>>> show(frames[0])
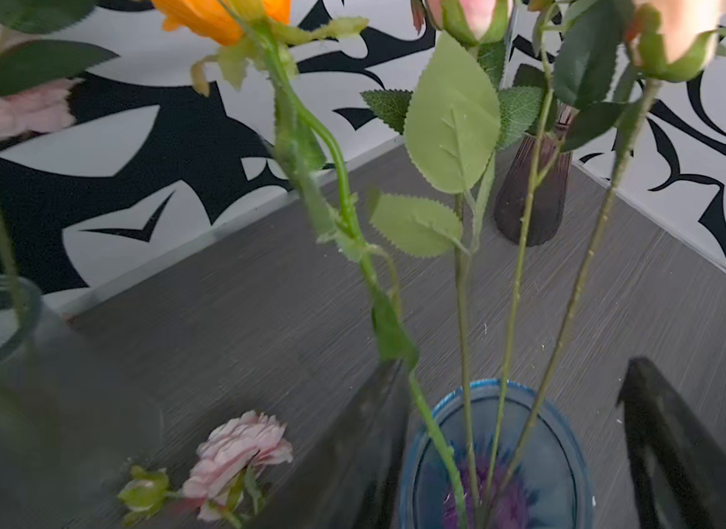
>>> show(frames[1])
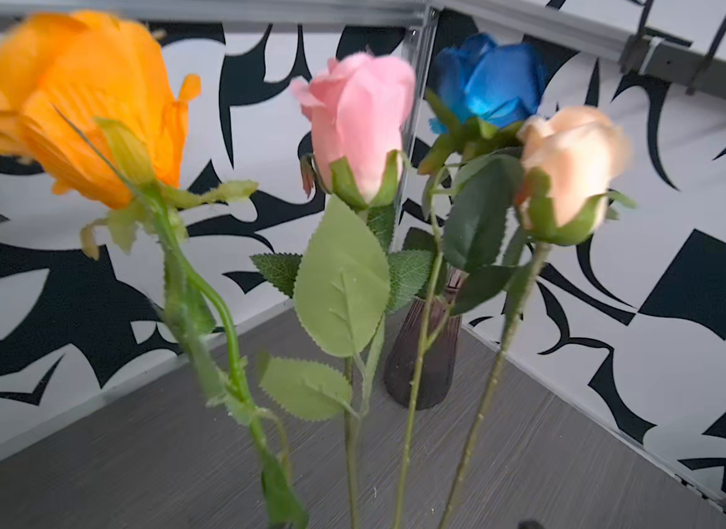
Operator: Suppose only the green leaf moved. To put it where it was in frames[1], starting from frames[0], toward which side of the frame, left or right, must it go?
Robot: left
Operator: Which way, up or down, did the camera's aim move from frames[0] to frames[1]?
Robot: up
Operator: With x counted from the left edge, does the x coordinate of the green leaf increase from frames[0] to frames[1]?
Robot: no
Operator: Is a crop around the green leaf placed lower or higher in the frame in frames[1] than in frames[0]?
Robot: lower
